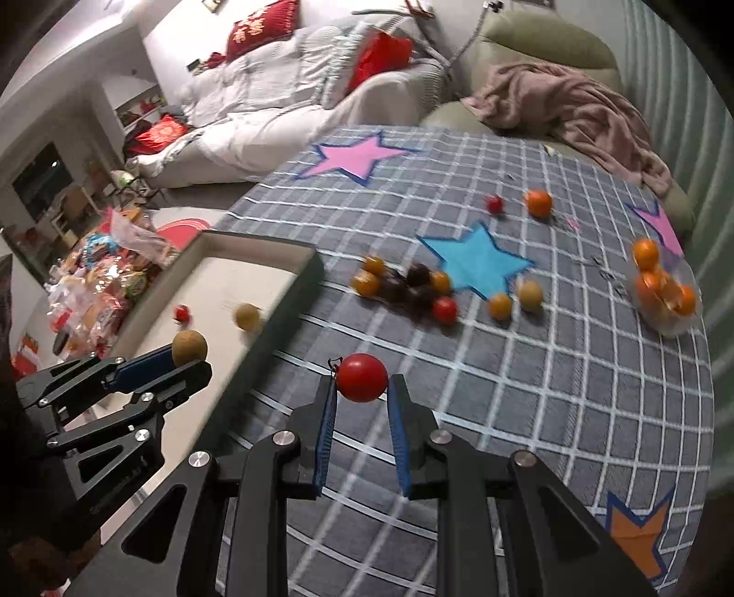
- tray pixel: <257, 250>
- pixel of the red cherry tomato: <363, 378>
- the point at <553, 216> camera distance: 289 millimetres
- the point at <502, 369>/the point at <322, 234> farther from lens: The point at <322, 234>
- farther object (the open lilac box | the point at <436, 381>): Not visible
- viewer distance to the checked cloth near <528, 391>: 186 millimetres
